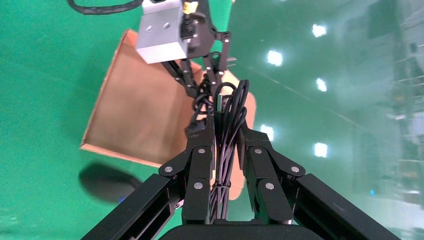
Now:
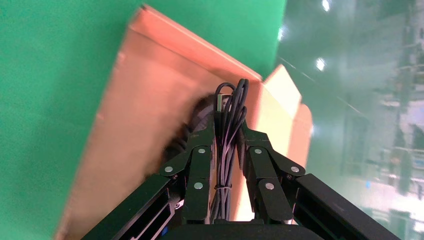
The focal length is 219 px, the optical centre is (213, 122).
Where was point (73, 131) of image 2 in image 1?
[94, 95]
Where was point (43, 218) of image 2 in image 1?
[79, 137]
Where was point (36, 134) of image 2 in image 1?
[77, 95]
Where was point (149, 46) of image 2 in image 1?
[135, 54]
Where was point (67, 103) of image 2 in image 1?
[91, 81]
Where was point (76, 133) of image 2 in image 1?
[96, 97]
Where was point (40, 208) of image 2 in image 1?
[77, 132]
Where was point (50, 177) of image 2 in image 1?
[82, 117]
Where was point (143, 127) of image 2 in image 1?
[131, 97]
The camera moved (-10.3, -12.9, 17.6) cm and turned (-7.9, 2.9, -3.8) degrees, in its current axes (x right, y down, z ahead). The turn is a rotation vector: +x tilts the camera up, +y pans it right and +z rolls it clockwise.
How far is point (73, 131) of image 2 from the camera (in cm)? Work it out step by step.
Match in image 1: (94, 95)
Lens distortion: small
With the camera's turn undone = (94, 95) rotated by (7.9, -2.9, 3.8) degrees = (79, 54)
Parallax in y = 54 - 131 = -77 px
Pixels from centre = 54 - 122 = -68 px
Depth = (focal length × move down - pixels from centre × move ahead) / parallax = (219 × (-12.9) - (-68) × 17.6) / (-77) = (-2825.1 - (-1196.8)) / (-77) = -1628.3 / (-77) = 21.1 cm
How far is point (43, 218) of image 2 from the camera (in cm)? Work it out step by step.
Match in image 1: (79, 137)
Lens distortion: small
With the camera's turn undone = (79, 137) rotated by (7.9, -2.9, 3.8) degrees = (63, 97)
Parallax in y = 97 - 218 = -121 px
Pixels from centre = 97 - 122 = -25 px
Depth = (focal length × move down - pixels from centre × move ahead) / parallax = (219 × (-12.9) - (-25) × 17.6) / (-121) = (-2825.1 - (-440)) / (-121) = -2385.1 / (-121) = 19.7 cm
